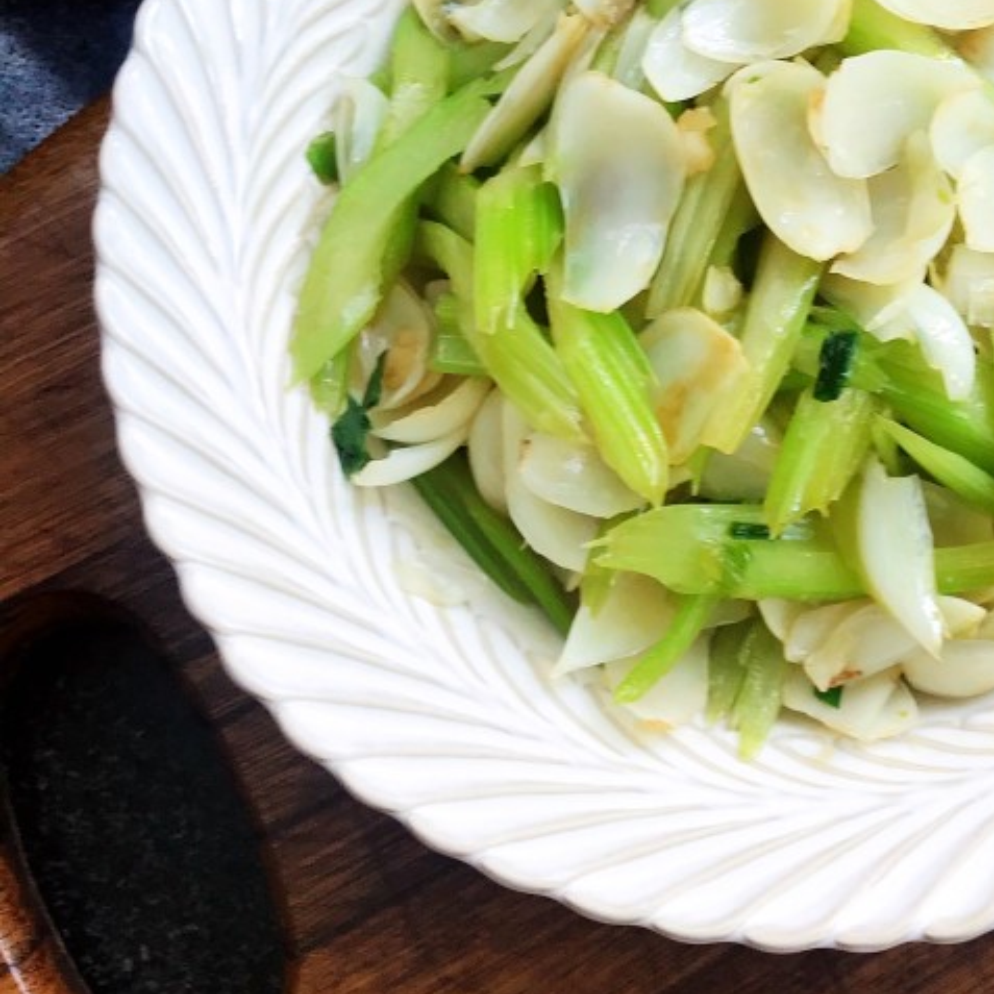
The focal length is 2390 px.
> Please report the distance between the lens and the stir-fried dish at (826, 246). Give it in centimetres. Just the number.
36.7
> depth of the white lily bulb petal at (615, 188)
Give it in centimetres. Just the number.
37.6
> What is the distance between the camera and the green celery slice at (371, 232)? Give it in centimetres. Just the number.
38.4
> From this vantage point, how far off is the celery stalk piece at (788, 559)? Give it in centimetres. Just the number.
37.2
> Find the depth of point (407, 307). Give it in centimetres. Just the number.
39.2
> So how far away from us is point (321, 461) in this picture? Give it in centimetres. Just the number.
37.7
